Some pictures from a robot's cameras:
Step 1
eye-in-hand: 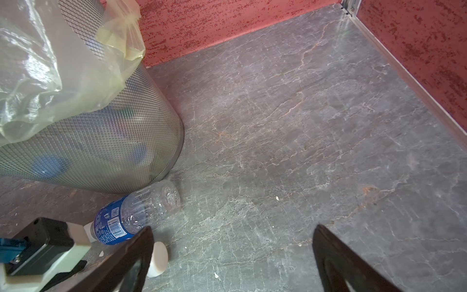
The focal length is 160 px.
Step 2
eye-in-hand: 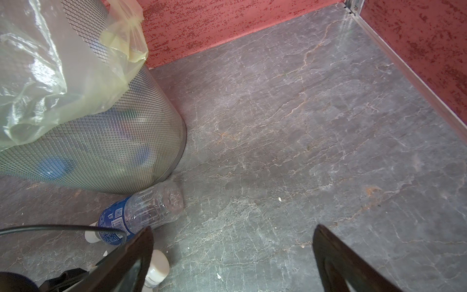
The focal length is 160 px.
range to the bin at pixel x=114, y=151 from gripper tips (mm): 221
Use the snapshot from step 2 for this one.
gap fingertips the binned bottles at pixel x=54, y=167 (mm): 239
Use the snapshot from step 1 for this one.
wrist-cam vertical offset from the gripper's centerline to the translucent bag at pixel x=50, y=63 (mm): up by 82
